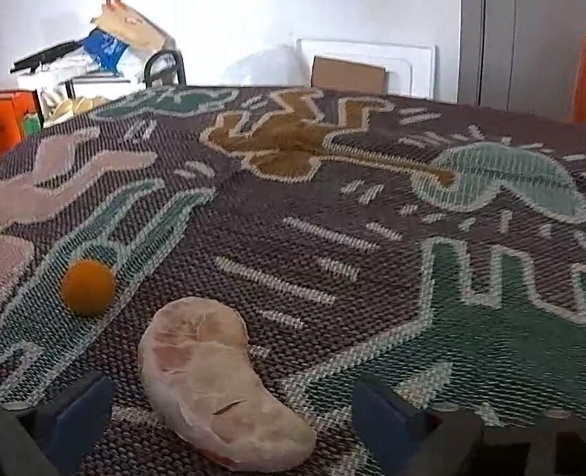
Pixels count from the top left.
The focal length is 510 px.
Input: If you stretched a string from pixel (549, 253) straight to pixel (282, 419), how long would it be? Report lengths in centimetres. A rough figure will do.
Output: approx. 17 cm
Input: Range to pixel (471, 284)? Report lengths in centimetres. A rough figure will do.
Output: approx. 23 cm
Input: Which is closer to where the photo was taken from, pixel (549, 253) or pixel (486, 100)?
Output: pixel (549, 253)
